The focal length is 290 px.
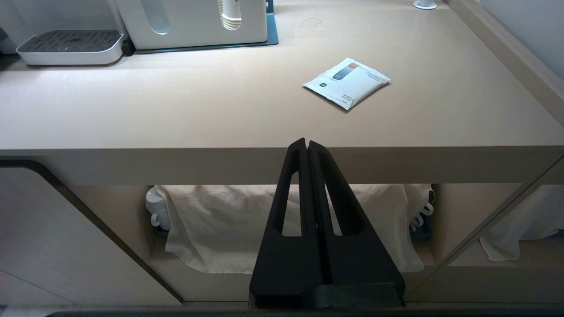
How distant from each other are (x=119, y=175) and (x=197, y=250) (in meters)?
0.40

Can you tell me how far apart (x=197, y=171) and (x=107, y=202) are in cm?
30.2

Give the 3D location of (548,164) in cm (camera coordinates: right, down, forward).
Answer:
(41.0, 0.4, 43.5)

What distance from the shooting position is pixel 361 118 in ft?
1.44

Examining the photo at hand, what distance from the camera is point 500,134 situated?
0.41 metres

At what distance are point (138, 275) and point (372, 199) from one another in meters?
0.68

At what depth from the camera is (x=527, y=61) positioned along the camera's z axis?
0.49 m

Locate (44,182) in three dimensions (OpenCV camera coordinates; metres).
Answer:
(-0.389, 0.035, 0.464)

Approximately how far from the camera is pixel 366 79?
490 mm

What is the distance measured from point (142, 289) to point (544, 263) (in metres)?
1.19

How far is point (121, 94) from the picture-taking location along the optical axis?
491 millimetres

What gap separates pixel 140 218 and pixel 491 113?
2.562 ft

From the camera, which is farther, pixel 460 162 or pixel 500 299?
pixel 500 299

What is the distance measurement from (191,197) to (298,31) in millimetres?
479

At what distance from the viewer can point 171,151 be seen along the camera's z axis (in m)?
0.41

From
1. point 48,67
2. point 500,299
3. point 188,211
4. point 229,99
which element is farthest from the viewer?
point 500,299

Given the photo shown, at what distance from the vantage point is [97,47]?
54.9cm

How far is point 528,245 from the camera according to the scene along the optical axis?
0.80 meters

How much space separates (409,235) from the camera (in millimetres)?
767

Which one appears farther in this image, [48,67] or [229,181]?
[48,67]

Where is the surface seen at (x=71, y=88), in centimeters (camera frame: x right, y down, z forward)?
(-37.6, -13.1, 50.7)

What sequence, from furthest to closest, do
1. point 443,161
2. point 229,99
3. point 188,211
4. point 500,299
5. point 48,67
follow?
1. point 500,299
2. point 188,211
3. point 48,67
4. point 229,99
5. point 443,161

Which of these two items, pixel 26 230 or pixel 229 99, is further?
pixel 26 230
